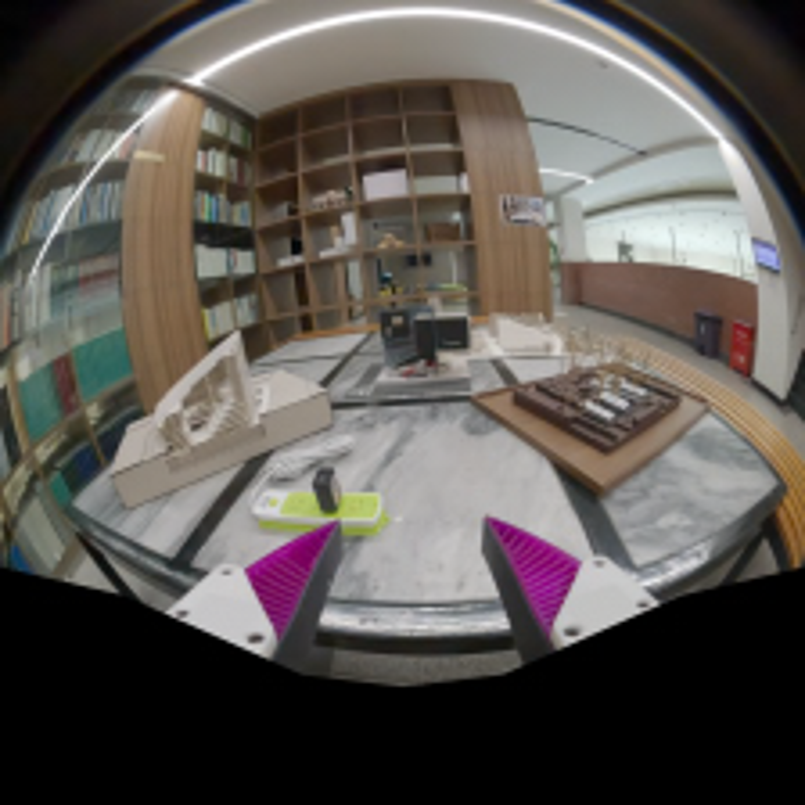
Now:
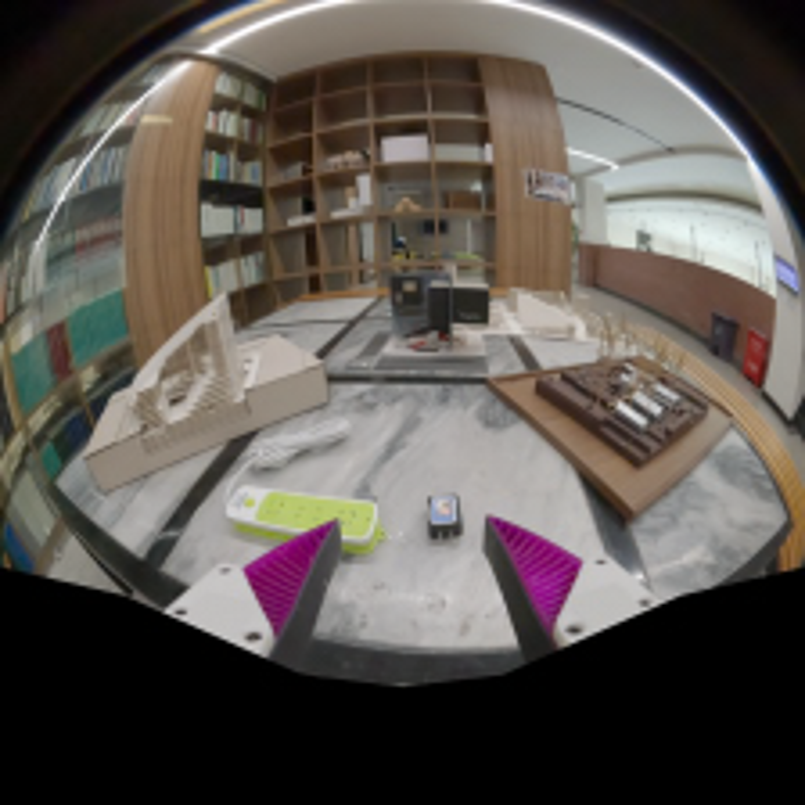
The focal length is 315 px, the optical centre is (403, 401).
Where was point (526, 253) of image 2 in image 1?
[507, 279]
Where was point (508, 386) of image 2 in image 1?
[489, 400]
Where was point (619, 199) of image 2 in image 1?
[597, 213]
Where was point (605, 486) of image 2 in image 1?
[576, 470]
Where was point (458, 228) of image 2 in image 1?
[440, 259]
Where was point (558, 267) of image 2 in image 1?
[539, 290]
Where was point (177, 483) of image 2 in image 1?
[202, 496]
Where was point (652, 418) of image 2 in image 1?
[619, 412]
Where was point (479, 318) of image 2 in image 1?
[460, 344]
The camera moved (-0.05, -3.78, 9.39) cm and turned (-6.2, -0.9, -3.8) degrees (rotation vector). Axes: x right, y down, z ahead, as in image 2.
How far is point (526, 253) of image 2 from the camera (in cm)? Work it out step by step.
Same point in image 1: (507, 279)
Lens distortion: too large to triangulate
Depth ≈ 243.8 cm
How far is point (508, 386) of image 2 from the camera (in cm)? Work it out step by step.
Same point in image 1: (489, 400)
Lens distortion: small
Corrected for the turn = (489, 400) rotated by (6.2, 0.9, 3.8) degrees = (496, 372)
Shift in y = 372 - 386 = -14 px
Pixels from centre = 372 - 401 = -29 px
Depth = (focal length · move down - pixels from centre · move ahead) / shift = (315 · (-3.78) - (-29) · 9.39) / (-14) = (-1190.7 - (-272.31)) / (-14) = -918.39 / (-14) = 65.6 cm
